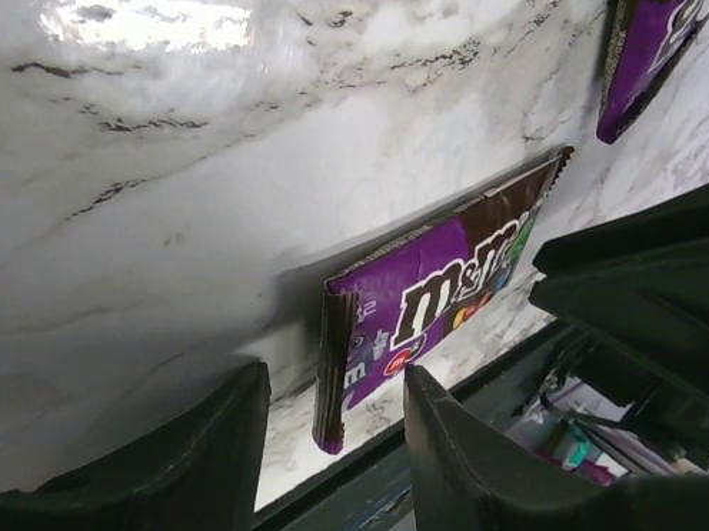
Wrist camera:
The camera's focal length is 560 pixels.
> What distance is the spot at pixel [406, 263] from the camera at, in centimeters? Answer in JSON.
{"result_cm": 15.0}
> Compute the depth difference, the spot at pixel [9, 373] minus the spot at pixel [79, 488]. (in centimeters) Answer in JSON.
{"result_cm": 2.7}
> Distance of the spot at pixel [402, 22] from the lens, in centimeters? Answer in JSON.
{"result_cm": 11.4}
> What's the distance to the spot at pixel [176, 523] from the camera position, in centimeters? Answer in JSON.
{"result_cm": 6.7}
